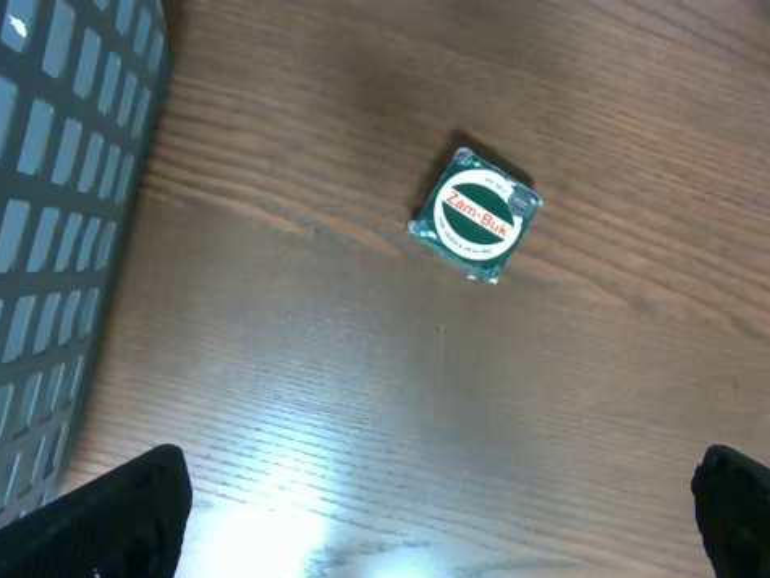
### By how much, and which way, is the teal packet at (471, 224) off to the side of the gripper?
Roughly 0.021 meters right.

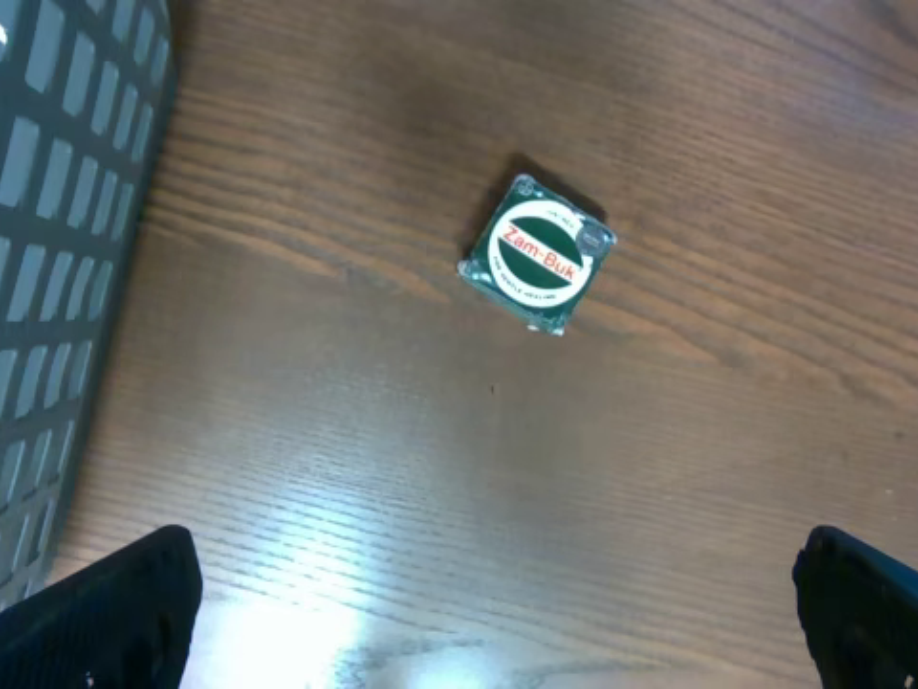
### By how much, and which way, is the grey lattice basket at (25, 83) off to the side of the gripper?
Roughly 0.135 meters left.

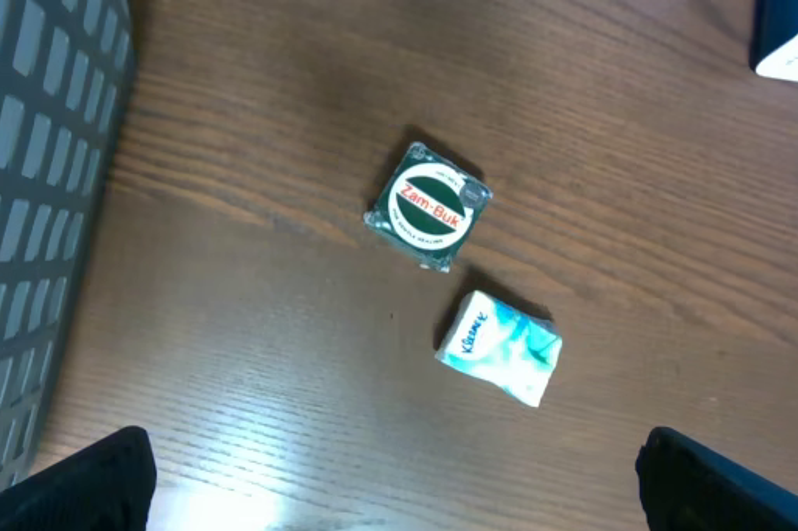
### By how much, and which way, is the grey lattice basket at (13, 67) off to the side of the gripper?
Roughly 0.135 meters left.

